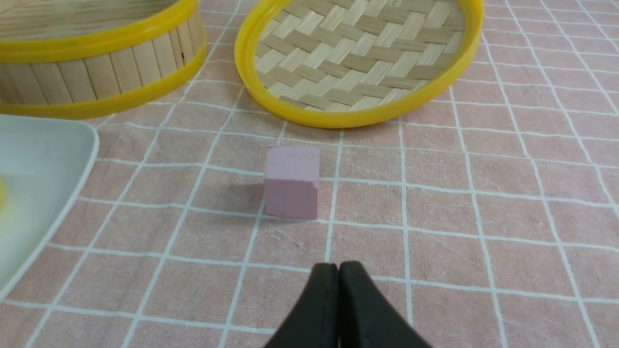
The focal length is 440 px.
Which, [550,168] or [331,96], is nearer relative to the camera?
[550,168]

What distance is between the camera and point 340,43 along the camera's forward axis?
0.432 m

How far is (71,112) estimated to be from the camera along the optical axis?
363mm

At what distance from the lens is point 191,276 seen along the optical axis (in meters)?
0.258

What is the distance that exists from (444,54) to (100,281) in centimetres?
30.2

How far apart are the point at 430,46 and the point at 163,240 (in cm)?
26.9

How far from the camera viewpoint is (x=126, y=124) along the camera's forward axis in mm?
362

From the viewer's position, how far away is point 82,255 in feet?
0.877

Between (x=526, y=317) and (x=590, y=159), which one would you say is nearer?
(x=526, y=317)

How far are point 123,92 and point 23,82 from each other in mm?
71

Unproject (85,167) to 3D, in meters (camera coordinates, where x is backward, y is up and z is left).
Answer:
(-0.288, 0.009, 0.153)

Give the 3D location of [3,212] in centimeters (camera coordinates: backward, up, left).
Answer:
(-28.3, -2.0, 20.3)

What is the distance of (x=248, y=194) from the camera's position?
30.8cm

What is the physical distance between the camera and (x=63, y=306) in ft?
0.792

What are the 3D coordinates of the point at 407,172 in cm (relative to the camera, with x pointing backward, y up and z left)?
(-32.5, 0.7, -6.6)

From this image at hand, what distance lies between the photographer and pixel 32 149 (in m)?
0.324

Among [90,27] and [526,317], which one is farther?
[90,27]

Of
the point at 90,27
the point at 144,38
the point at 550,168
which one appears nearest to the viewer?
the point at 550,168

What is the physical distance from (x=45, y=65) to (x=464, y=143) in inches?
13.02

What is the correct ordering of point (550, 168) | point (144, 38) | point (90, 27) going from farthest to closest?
point (90, 27) → point (144, 38) → point (550, 168)

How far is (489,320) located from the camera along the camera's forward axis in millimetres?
239

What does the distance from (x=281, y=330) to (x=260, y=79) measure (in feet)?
1.161

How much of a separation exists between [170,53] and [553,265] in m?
0.340
